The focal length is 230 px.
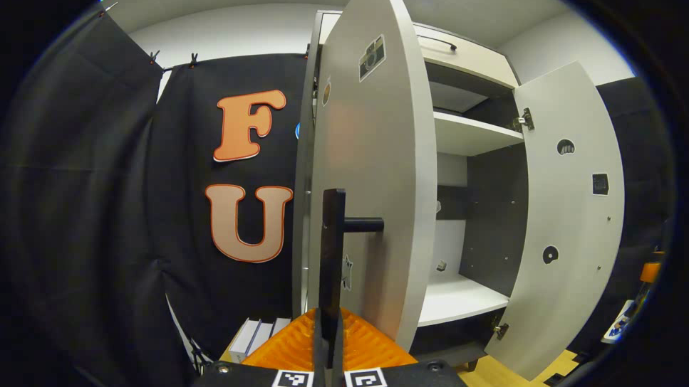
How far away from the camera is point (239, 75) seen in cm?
71.1

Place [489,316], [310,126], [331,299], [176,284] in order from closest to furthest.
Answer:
[331,299], [310,126], [489,316], [176,284]

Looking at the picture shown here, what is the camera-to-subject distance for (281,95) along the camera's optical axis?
731mm

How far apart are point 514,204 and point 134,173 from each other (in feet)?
3.912

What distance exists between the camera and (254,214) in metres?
0.693

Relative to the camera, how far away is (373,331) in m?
0.102

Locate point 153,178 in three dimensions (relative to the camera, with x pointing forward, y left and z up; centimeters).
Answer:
(62.3, 70.1, 6.9)

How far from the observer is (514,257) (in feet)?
1.346

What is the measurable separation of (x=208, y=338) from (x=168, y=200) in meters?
0.690

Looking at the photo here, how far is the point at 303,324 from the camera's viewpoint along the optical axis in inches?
4.27

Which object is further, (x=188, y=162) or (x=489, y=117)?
(x=188, y=162)

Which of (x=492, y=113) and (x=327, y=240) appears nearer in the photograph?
(x=327, y=240)

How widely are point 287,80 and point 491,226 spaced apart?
0.872 m

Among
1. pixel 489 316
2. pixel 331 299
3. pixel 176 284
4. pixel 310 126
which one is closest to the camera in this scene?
pixel 331 299

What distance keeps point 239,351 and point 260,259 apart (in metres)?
0.408

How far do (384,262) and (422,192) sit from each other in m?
0.052

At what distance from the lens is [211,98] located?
2.244ft

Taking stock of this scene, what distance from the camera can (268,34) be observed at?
0.777 metres

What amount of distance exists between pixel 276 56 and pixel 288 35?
0.210 metres

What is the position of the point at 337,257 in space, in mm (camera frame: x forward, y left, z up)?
(116, 3, -39)

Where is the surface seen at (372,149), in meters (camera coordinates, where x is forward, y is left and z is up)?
(0.147, -0.018, 0.033)

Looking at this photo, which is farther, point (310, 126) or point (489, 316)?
point (489, 316)

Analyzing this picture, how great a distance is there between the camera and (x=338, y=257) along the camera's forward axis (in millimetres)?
116
